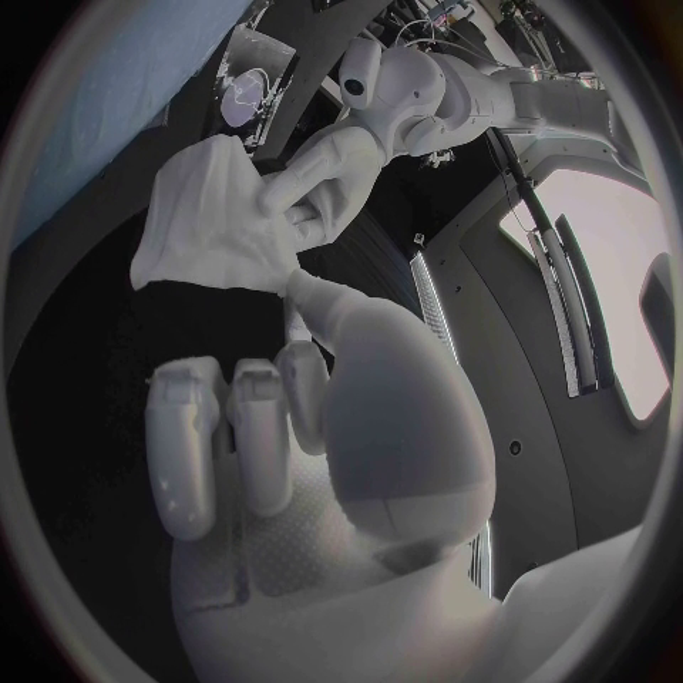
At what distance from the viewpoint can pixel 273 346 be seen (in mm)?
609

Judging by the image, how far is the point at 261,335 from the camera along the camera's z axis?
0.590 metres

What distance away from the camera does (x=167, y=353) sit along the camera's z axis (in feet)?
1.191

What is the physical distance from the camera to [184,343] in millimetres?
406
